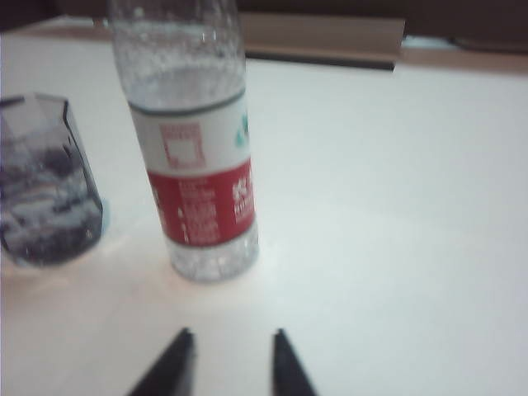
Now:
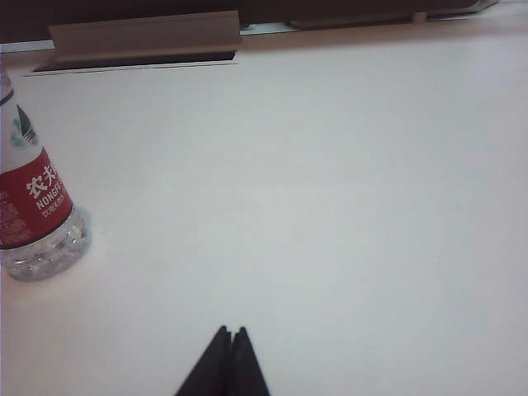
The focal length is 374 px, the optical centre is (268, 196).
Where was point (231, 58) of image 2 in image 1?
[391, 69]
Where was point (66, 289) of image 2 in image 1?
[224, 297]
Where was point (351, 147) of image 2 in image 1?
out of view
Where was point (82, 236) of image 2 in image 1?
[250, 244]
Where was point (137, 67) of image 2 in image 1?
[287, 63]
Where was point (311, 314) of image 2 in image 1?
out of view
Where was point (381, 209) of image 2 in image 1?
out of view
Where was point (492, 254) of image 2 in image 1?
out of view
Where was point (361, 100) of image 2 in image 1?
out of view
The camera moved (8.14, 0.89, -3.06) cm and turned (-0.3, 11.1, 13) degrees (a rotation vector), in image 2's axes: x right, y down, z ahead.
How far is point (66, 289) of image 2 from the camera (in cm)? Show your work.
In image 1: (224, 297)
Lens distortion: small
Without the rotation = (224, 297) rotated by (0.3, -11.1, -13) degrees = (174, 315)
Disparity in x = 174 - 66 = 108 px
Pixels from centre = 174 - 268 = -94 px
Depth = (focal length × move right - pixels from centre × move ahead) / disparity = (374 × 8.14 - (-94) × (-3.06)) / 108 = (3044.36 - 287.64) / 108 = 2756.72 / 108 = 25.5 cm
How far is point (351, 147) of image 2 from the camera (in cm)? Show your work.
In image 1: out of view, so can't triangulate
Depth ≈ 36.6 cm
